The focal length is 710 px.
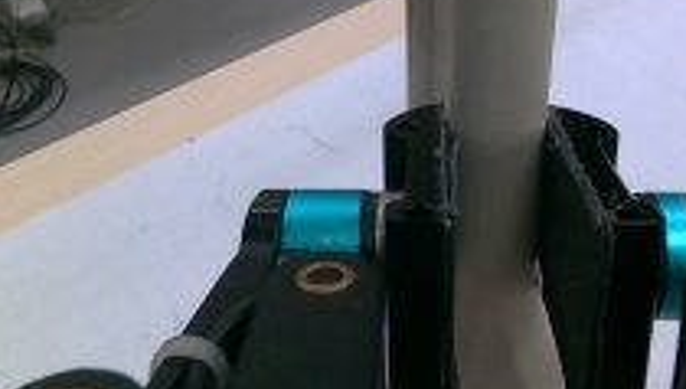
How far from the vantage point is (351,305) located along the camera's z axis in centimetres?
6.8

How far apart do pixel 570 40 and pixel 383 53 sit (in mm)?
135

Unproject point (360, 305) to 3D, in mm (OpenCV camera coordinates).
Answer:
(2, 10, 68)

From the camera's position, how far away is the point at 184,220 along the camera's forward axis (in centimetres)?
40.1

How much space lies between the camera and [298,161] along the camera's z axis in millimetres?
424

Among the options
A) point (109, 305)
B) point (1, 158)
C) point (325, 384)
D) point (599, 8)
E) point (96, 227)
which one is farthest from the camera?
point (1, 158)

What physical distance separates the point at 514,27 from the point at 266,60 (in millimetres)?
428

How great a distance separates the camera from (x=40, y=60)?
5.157 ft

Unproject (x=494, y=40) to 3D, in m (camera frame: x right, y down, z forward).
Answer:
(0.020, -0.020, 0.088)

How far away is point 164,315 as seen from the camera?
360 mm

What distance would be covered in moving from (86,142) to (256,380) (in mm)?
421

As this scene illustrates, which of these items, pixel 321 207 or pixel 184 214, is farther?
pixel 184 214

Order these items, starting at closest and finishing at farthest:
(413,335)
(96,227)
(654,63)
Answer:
(413,335), (96,227), (654,63)

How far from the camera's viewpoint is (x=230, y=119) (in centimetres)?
45.7

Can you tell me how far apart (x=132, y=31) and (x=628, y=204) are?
1669mm

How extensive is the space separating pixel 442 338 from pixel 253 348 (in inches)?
0.99

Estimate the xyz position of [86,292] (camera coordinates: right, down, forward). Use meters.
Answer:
(-0.125, 0.047, 0.373)

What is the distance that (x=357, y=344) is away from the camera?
6.3 centimetres

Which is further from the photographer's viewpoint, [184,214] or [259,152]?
[259,152]

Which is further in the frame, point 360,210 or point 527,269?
point 527,269

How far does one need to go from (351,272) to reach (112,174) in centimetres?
38.1

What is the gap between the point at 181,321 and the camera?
14.09 inches

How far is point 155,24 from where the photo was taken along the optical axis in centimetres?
164.1
